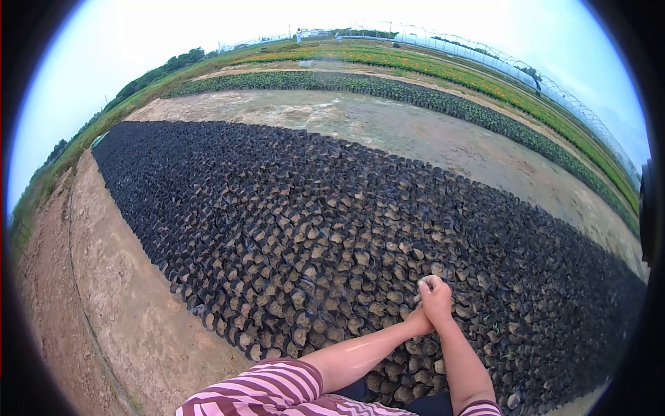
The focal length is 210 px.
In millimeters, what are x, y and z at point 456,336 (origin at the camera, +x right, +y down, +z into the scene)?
(255, 259, 333)

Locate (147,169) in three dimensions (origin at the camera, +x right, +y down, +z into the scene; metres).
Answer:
(-1.865, -0.433, 1.476)

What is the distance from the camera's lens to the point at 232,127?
1869 millimetres

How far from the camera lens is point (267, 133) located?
5.534 feet

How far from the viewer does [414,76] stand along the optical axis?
4.980m

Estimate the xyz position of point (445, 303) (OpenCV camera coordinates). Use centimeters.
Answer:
(24.2, 19.8, 38.6)

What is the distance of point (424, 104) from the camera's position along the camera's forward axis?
2.540 m

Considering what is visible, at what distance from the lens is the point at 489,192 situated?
121.2 centimetres

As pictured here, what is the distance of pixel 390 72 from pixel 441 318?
22.193 ft

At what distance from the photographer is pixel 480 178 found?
143.0 cm

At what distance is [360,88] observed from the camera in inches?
115.35

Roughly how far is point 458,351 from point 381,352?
6.58 inches

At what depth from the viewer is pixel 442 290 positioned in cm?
40.2

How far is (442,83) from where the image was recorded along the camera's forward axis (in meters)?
4.785
